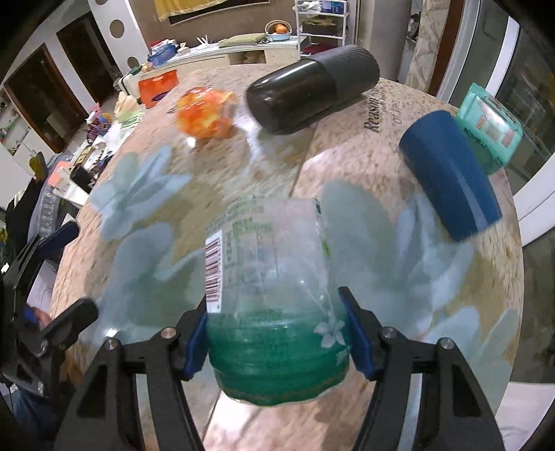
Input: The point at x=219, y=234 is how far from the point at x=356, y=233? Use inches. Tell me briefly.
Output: About 5.2 in.
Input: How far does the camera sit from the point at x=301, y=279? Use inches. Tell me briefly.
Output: Roughly 3.0 in.
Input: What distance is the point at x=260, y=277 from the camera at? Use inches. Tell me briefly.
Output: Estimated at 3.0 in.
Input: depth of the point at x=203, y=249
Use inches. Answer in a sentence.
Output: It's 7.5 in away.
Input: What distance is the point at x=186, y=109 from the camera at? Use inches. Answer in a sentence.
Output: The camera is 7.7 in from the point at x=186, y=109.
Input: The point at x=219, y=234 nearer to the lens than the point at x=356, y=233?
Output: yes
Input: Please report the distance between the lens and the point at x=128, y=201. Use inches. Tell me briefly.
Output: Approximately 9.0 in.
